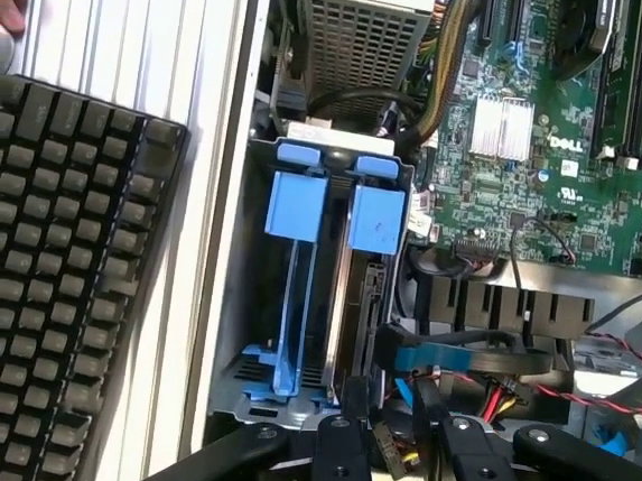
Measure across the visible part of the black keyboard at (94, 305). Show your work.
Actual size ≈ 24.8 cm
Edge pixels: (94, 99), (94, 453)
Size in pixels = 453 − 99 = 354 px
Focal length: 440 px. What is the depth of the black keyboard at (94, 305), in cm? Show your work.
Depth = focal length × actual size ÷ size in pixels = 440 × 24.8 ÷ 354 = 30.8 cm
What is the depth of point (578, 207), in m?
0.336
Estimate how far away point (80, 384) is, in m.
0.293
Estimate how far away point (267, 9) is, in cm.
16.7
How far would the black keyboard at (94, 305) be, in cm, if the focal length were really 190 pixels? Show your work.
Depth = focal length × actual size ÷ size in pixels = 190 × 24.8 ÷ 354 = 13.3 cm
